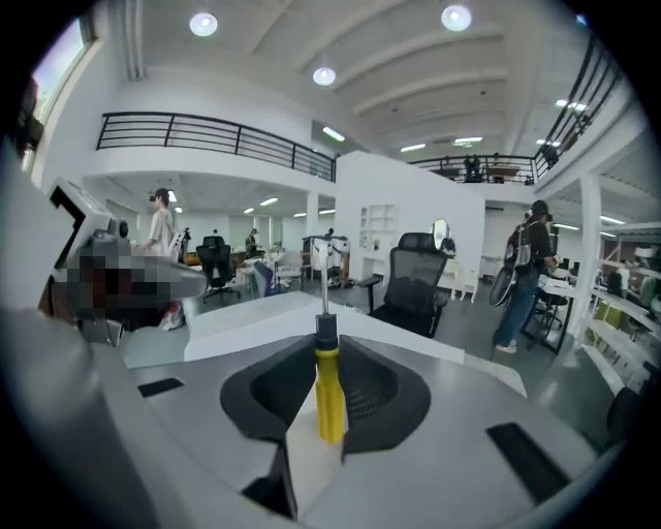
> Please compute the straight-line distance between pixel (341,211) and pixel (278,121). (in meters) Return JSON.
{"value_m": 3.02}
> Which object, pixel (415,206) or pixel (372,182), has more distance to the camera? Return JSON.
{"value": "pixel (372,182)"}
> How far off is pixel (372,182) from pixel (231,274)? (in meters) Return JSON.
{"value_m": 3.67}
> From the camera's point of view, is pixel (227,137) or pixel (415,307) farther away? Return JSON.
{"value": "pixel (227,137)"}
